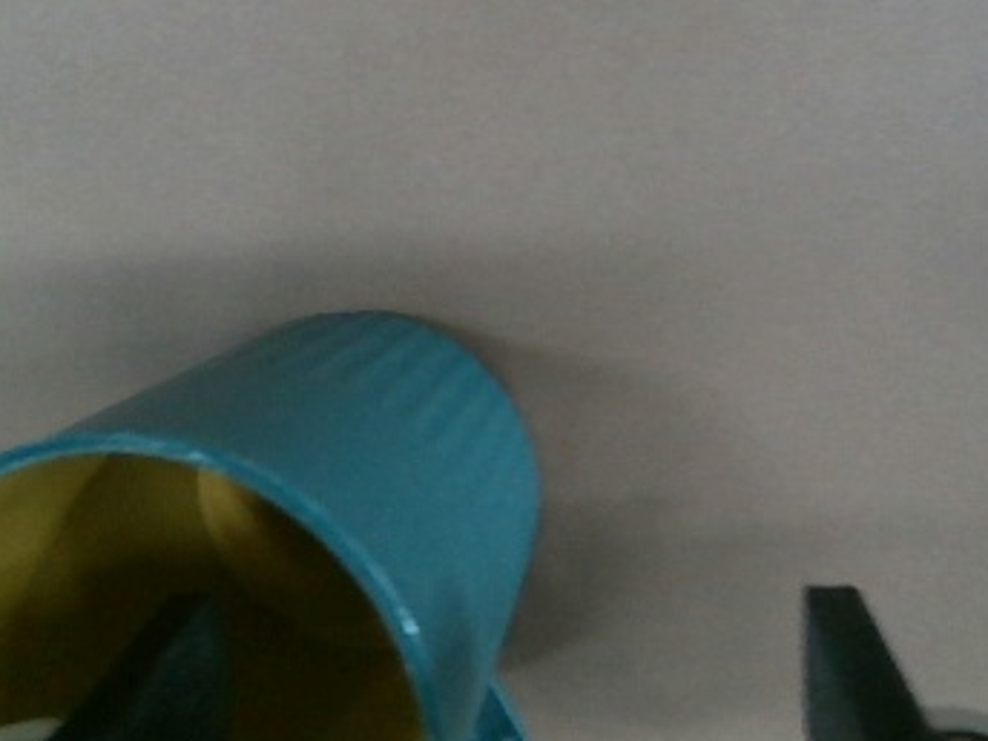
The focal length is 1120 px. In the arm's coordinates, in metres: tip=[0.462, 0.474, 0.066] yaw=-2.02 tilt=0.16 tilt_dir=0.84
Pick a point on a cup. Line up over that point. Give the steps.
Cup: at (328, 481)
Where the gripper would land: (514, 618)
Error right in the picture ~ -0.019 m
Error up in the picture ~ 0.028 m
Picture right, in the arm's axes = (cos(yaw), sin(yaw)) = (cos(-2.02), sin(-2.02)) = (-0.434, -0.901)
Picture up, in the arm's axes = (-sin(yaw), cos(yaw)) = (0.901, -0.434)
Move = error right * picture right + error up * picture up = -0.019 * (-0.434, -0.901) + 0.028 * (0.901, -0.434) = (0.033, 0.005) m
Goal = tip + move = (0.462, 0.474) + (0.033, 0.005) = (0.495, 0.479) m
Length of the move = sqrt(0.033**2 + 0.005**2) = 0.033 m
Lined up to begin with (within 0.02 m)? 0.033 >= 0.02, so no
